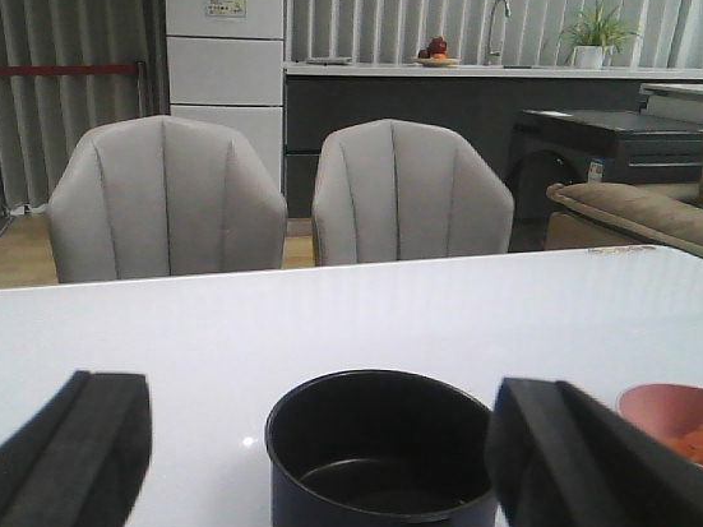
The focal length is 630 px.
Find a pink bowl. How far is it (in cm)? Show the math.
Pixel: (666, 408)
Edges: (671, 436), (675, 384)
Size in pixels = sqrt((675 - 671)^2 + (436 - 384)^2) = 52 px
Physical size: about 4.5 cm
Distance = focal length * physical size / size in pixels = 630 * 4.5 / 52 = 54.5 cm
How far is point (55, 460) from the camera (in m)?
0.084
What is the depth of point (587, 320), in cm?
83.8
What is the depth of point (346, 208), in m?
1.375
